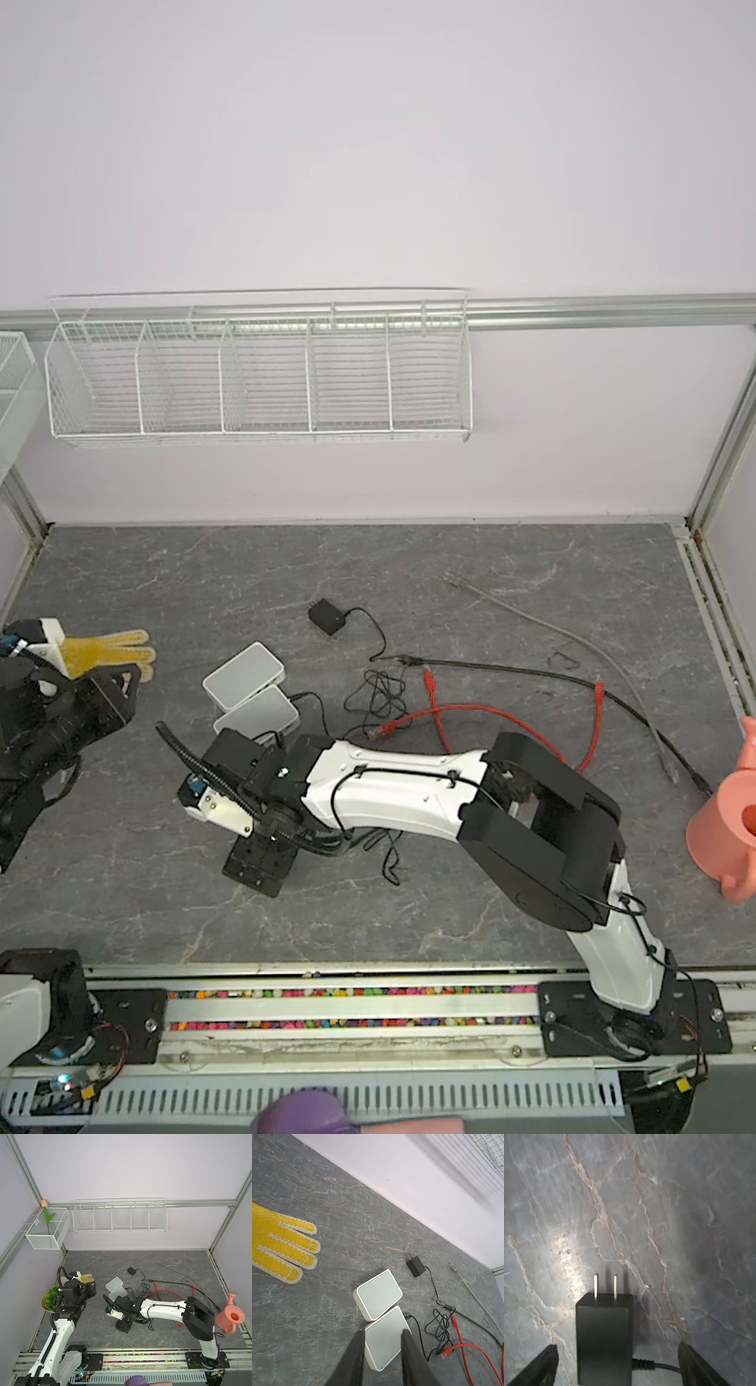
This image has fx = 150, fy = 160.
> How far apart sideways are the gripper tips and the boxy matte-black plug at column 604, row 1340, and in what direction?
left 7 mm
